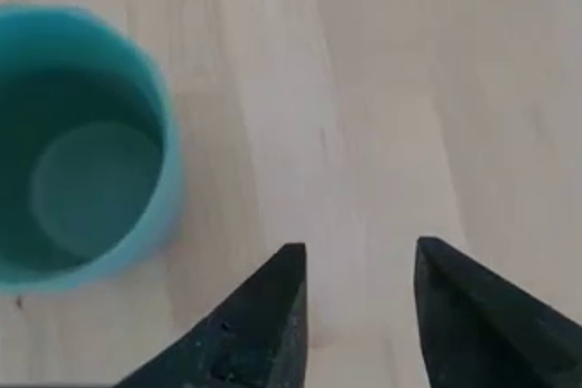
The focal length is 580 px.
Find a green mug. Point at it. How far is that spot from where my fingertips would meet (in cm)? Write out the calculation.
Where the fingertips would meet: pixel (359, 275), depth: about 10.9 cm
Green mug: pixel (25, 146), depth: about 24.2 cm
Ahead = object depth - fingertip depth = 24.2 - 10.9 = 13.3 cm
Right of the fingertips: about -12.9 cm
Down from the fingertips: about -3.2 cm
Total distance = sqrt(ahead^2 + right^2 + down^2) = sqrt(13.3^2 + (-12.9)^2 + (-3.2)^2) = 18.8 cm
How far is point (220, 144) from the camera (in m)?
0.275
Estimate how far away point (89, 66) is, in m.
0.211
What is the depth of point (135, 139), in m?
0.269
